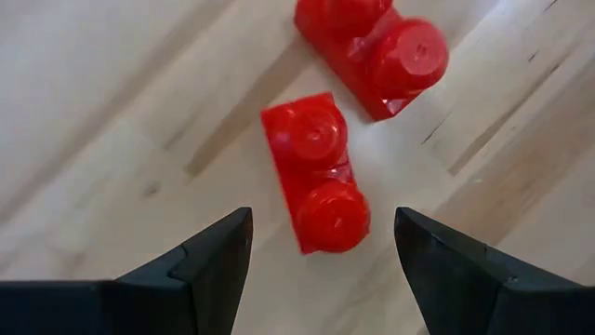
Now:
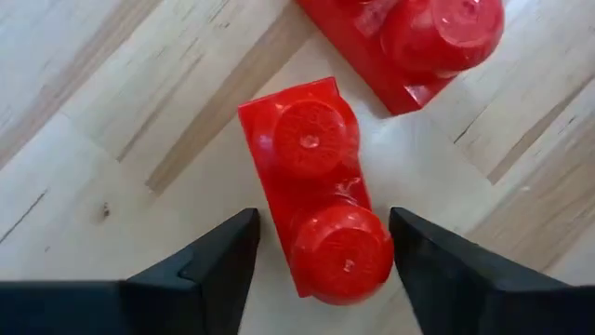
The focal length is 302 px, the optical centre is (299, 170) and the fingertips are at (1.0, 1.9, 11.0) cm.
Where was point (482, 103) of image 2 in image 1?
[444, 113]
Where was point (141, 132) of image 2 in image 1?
[184, 129]
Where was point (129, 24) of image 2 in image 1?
[178, 51]
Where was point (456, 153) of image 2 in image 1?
[423, 151]
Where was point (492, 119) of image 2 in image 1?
[451, 126]
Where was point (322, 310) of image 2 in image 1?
[318, 259]
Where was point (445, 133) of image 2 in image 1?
[415, 136]
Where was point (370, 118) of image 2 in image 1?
[357, 123]
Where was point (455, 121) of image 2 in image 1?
[422, 127]
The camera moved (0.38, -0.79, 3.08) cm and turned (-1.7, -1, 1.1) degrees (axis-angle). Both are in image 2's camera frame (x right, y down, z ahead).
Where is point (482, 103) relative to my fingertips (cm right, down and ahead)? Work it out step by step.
Match in image 1: (444, 113)
Lens distortion: small
Without the rotation = (444, 113) rotated by (1.7, 1, -1.1) degrees = (450, 100)
Disparity in x = 450 − 482 = -32 px
Pixels from centre = 450 − 299 = 151 px
Depth = (focal length × move right − pixels from centre × move ahead) ÷ disparity = (302 × 0.38 − 151 × 3.08) ÷ (-32) = (114.76 − 465.08) ÷ (-32) = -350.32 ÷ (-32) = 10.9 cm
Right of the camera = (x − centre x) × depth ÷ focal length = (482 − 299) × 10.9 ÷ 302 = 6.6 cm
Down from the camera = (y − centre y) × depth ÷ focal length = (103 − 170) × 10.9 ÷ 302 = -2.4 cm
Offset = (right, down, depth) − fingertips = (6.6, -2.4, 10.9) − (1.0, 1.9, 11.0) = (5.6, -4.3, -0.1) cm
Is that point where the fingertips would close? no
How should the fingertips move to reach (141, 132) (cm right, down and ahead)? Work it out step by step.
Match in image 1: (184, 129)
Lens distortion: small
Without the rotation = (184, 129) rotated by (1.7, 1, -1.1) degrees = (189, 122)
Disparity in x = 189 − 141 = 48 px
Pixels from centre = 189 − 299 = -110 px
Depth = (focal length × move right − pixels from centre × move ahead) ÷ disparity = (302 × 0.38 − (-110) × 3.08) ÷ 48 = (114.76 − (-338.8)) ÷ 48 = 453.56 ÷ 48 = 9.4 cm
Right of the camera = (x − centre x) × depth ÷ focal length = (141 − 299) × 9.4 ÷ 302 = -4.9 cm
Down from the camera = (y − centre y) × depth ÷ focal length = (132 − 170) × 9.4 ÷ 302 = -1.2 cm
Offset = (right, down, depth) − fingertips = (-4.9, -1.2, 9.4) − (1.0, 1.9, 11.0) = (-5.9, -3.1, -1.6) cm
Is that point where the fingertips would close? no
